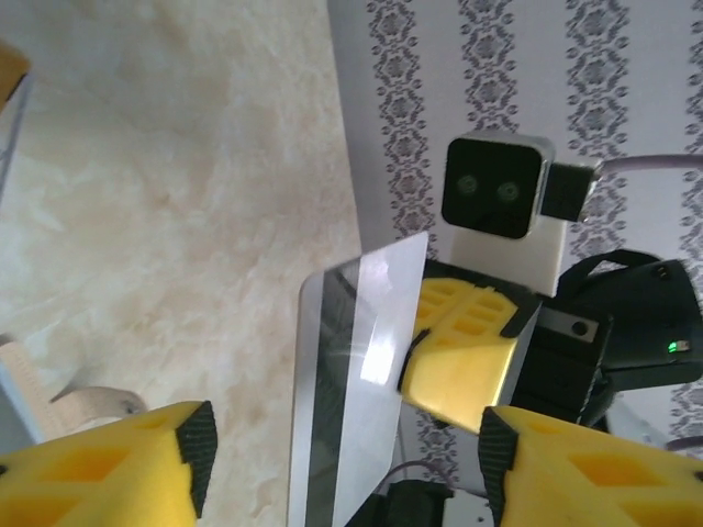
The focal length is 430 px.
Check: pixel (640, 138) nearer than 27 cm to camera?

no

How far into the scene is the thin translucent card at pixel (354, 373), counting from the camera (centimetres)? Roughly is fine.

The camera is 11 cm from the thin translucent card at pixel (354, 373).

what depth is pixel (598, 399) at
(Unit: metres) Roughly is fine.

Roughly 0.25 m from the viewpoint.

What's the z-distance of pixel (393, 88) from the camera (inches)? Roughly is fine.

It's roughly 26 in from the lens.

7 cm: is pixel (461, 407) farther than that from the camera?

yes

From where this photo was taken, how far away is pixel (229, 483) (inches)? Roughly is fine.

It's roughly 14 in from the lens.

